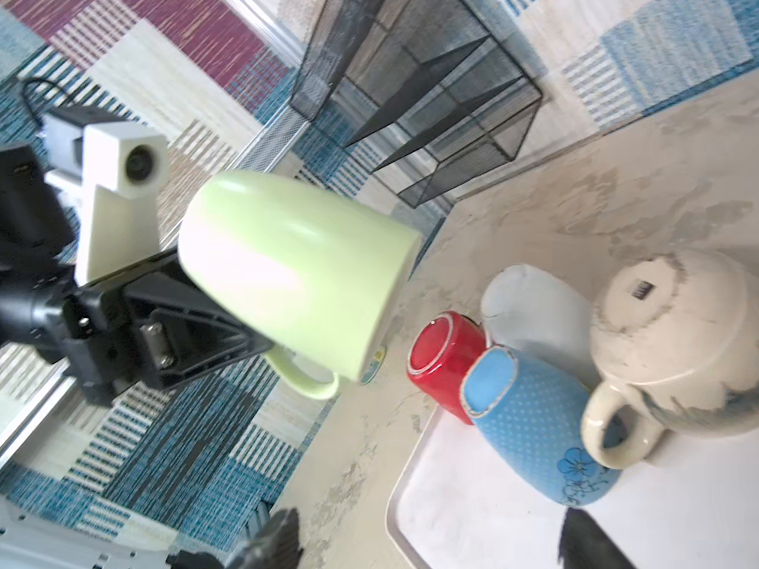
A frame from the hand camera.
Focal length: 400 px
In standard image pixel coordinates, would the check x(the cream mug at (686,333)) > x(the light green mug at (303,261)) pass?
Yes.
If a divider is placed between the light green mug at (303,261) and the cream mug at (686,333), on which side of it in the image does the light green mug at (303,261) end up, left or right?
Left.
